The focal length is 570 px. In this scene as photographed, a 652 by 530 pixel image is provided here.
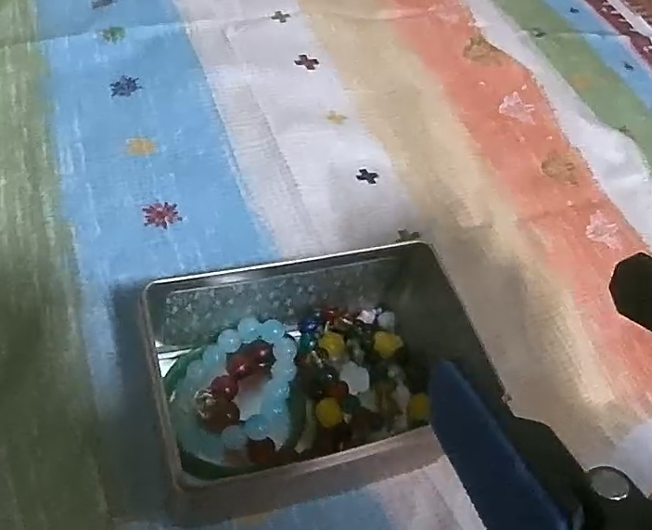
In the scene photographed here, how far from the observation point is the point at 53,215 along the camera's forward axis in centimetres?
30.0

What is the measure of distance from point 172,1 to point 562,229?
0.372 m

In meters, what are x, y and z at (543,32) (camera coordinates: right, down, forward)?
(0.269, -0.261, 0.601)

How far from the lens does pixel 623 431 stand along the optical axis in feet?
1.062

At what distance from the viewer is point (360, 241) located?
354 millimetres

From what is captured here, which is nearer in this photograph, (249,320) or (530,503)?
(530,503)

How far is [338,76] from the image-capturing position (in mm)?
435

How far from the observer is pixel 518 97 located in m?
0.497

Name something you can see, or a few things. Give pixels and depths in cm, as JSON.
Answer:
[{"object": "striped cloth", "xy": [95, 57], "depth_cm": 38.2}, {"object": "metal tin", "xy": [286, 273], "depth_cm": 25.7}]

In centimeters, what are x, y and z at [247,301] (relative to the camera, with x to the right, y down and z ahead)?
(-3.7, 1.7, 26.7)

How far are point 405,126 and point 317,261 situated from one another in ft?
0.677

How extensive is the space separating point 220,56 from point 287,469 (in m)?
0.325

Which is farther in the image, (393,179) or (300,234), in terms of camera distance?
(393,179)

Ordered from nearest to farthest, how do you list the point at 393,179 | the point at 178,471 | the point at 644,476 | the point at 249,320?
the point at 178,471, the point at 249,320, the point at 644,476, the point at 393,179

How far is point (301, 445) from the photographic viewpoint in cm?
26.0

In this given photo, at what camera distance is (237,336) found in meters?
0.283

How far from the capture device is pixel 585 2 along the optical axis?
2.318 feet

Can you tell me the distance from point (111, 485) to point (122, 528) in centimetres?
2.1
